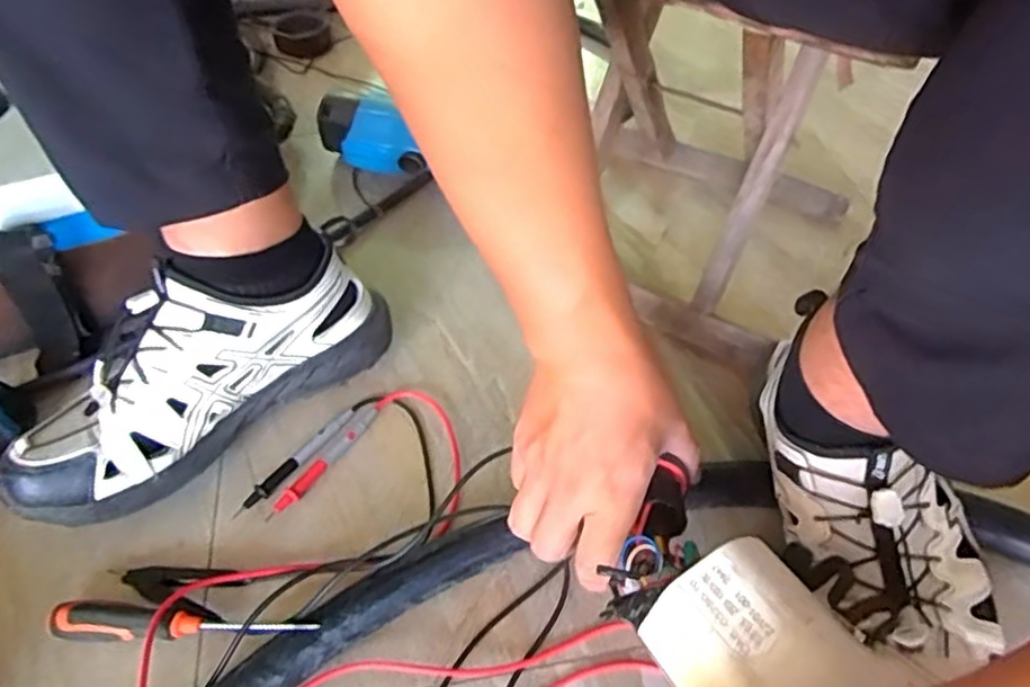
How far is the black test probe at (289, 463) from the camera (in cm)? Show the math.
Edges: (234, 516), (353, 410)
Physical size ≈ 11.4 cm
Apparent size = √((353 − 234)² + (516 − 410)²) = 159 px
Focal length ≈ 730 px
Distance = focal length × physical size / apparent size = 730 × 11.4 / 159 = 52.3 cm
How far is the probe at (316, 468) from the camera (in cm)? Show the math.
Edges: (377, 405), (267, 519)
Physical size ≈ 11.3 cm
Apparent size = √((377 − 267)² + (519 − 405)²) = 158 px
Distance = focal length × physical size / apparent size = 730 × 11.3 / 158 = 52.2 cm
